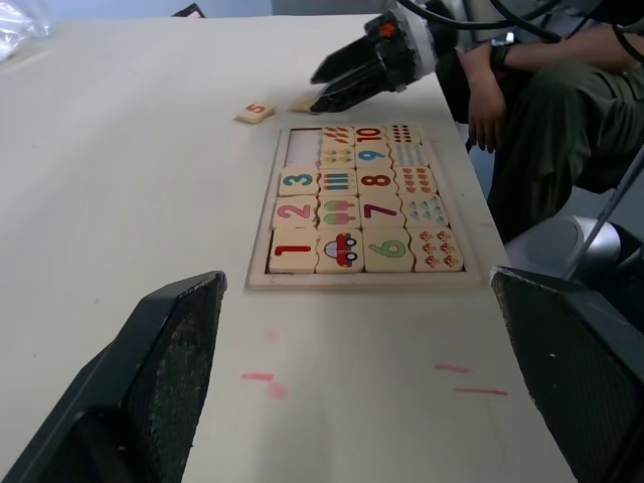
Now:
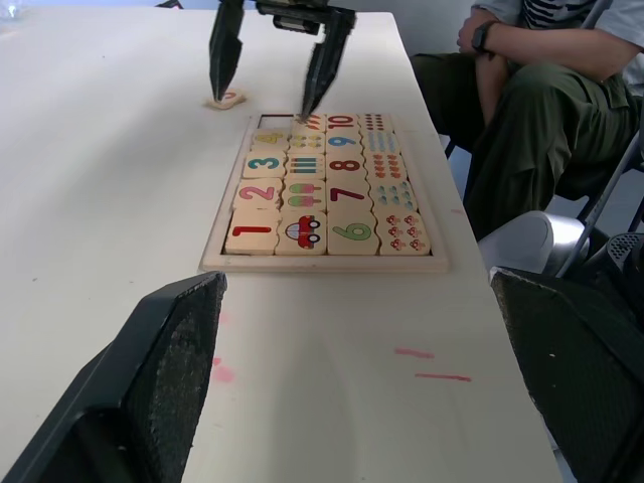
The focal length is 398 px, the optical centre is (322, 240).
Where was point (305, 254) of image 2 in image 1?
[344, 272]
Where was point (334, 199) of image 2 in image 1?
[368, 216]
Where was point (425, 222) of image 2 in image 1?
[457, 238]
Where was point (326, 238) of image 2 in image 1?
[363, 256]
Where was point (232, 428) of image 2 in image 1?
[289, 441]
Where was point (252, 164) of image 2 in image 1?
[287, 181]
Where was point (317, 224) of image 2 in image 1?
[353, 242]
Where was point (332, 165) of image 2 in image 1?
[363, 180]
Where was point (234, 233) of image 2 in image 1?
[277, 253]
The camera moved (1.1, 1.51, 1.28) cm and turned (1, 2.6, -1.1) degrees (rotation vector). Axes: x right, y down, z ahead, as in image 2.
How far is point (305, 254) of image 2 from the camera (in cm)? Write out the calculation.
Match in image 1: (344, 272)
Lens distortion: small
Corrected for the turn = (344, 272) rotated by (-1, -2.6, 1.1) degrees = (325, 279)
Parallax in y = 279 - 254 = 25 px
Pixels from centre = 279 - 240 = 39 px
Depth = (focal length * move down - pixels from centre * move ahead) / parallax = (398 * 1.51 - 39 * 1.28) / 25 = (600.98 - 49.92) / 25 = 551.06 / 25 = 22.0 cm
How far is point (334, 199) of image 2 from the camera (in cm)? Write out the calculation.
Match in image 1: (368, 216)
Lens distortion: small
Corrected for the turn = (368, 216) rotated by (-1, -2.6, 1.1) degrees = (350, 224)
Parallax in y = 224 - 199 = 25 px
Pixels from centre = 224 - 240 = -16 px
Depth = (focal length * move down - pixels from centre * move ahead) / parallax = (398 * 1.51 - (-16) * 1.28) / 25 = (600.98 - (-20.48)) / 25 = 621.46 / 25 = 24.9 cm
